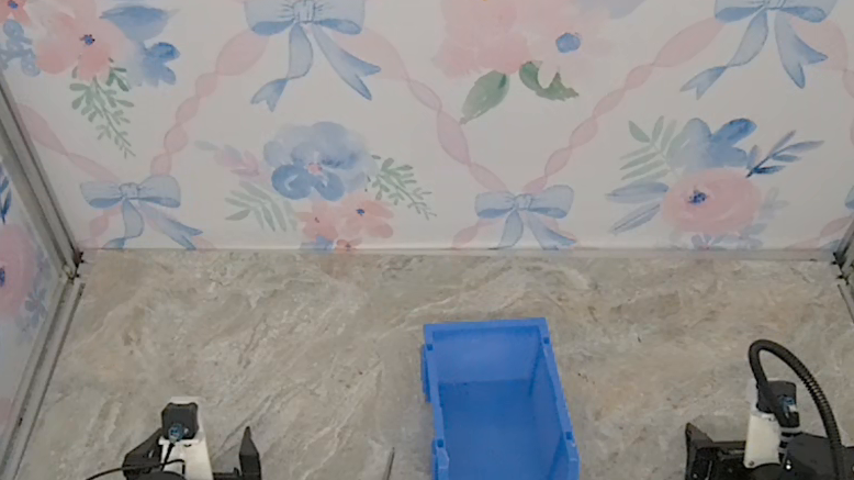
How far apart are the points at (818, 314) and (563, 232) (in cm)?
37.6
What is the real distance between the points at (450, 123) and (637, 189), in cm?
29.4
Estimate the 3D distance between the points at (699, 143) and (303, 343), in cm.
60.5
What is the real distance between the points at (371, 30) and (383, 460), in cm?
52.3
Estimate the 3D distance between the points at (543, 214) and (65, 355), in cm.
70.3
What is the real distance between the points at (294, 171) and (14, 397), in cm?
49.5
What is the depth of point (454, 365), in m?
1.093
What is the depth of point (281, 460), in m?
1.009
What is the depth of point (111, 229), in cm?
122.8
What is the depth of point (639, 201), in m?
1.196
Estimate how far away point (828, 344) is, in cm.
112.2
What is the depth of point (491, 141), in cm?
111.5
